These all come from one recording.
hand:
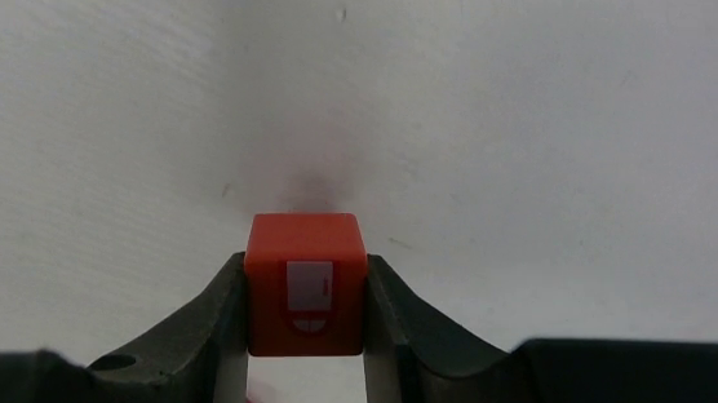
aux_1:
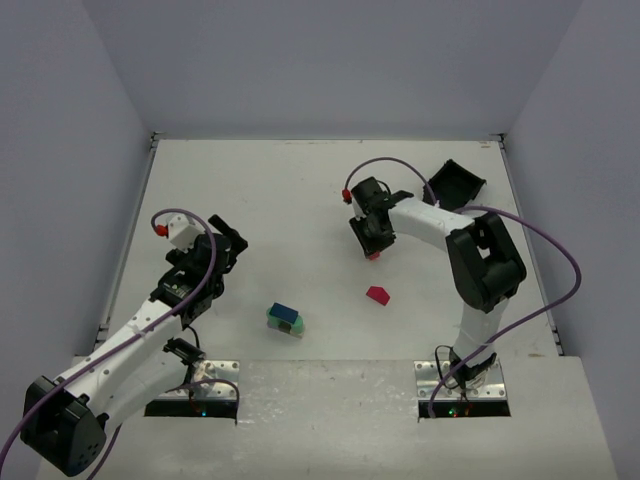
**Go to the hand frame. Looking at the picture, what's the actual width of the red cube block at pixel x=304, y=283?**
Roughly 0.027m.

